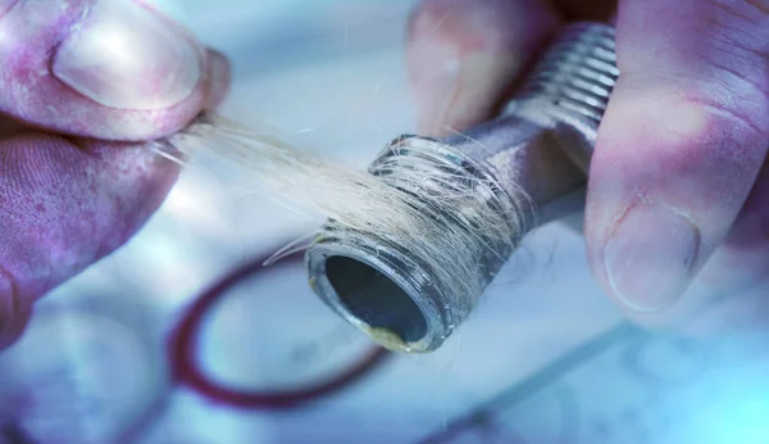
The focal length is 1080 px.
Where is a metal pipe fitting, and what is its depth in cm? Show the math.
Location: (503, 172)
Endpoints: (349, 321), (613, 28)
Apparent size = sqrt((613 - 349)^2 + (321 - 28)^2) = 394 px
Physical size: about 4.9 cm
Distance = focal length * physical size / apparent size = 1080 * 4.9 / 394 = 13.4 cm
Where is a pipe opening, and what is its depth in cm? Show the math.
Location: (376, 298)
Endpoints: (326, 262), (424, 335)
Apparent size = sqrt((424 - 326)^2 + (335 - 262)^2) = 122 px
Physical size: about 1.5 cm
Distance = focal length * physical size / apparent size = 1080 * 1.5 / 122 = 13.3 cm
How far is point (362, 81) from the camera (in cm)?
19.9
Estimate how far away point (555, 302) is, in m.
0.190
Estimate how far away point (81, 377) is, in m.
0.185
